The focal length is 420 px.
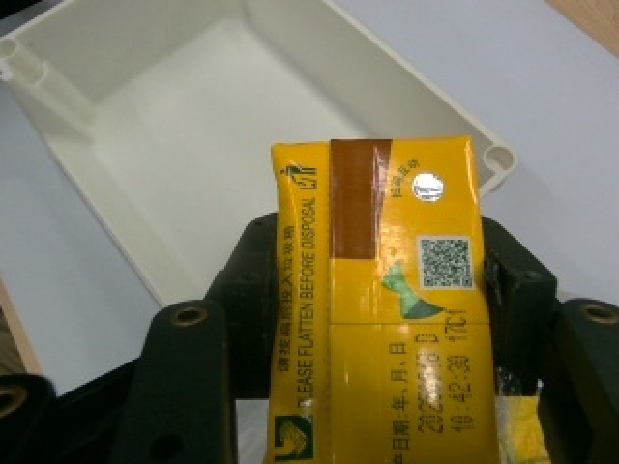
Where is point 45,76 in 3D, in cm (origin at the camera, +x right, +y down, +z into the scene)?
(-18.6, -11.0, 31.3)

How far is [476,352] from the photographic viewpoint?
76 mm

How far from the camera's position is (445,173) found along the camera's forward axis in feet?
0.285

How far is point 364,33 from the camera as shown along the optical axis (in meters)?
0.278

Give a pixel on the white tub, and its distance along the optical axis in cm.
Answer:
[198,124], 35.1 cm

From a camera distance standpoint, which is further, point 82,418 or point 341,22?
point 341,22

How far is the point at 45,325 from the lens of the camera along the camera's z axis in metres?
0.314

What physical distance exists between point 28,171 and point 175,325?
1.192 ft

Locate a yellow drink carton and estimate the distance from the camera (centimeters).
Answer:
[382,290], 8.1 centimeters

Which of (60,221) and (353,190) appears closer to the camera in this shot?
(353,190)

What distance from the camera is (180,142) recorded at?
0.348 metres

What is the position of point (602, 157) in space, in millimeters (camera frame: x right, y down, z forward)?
(222, -57, 299)

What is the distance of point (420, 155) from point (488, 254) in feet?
0.082

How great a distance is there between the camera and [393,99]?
0.959 feet

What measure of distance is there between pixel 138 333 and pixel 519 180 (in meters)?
0.296

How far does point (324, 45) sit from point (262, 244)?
0.277 m

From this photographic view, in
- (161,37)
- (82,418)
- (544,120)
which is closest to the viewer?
(82,418)

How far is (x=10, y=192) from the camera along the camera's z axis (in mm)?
356

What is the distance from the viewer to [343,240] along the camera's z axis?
0.280 feet
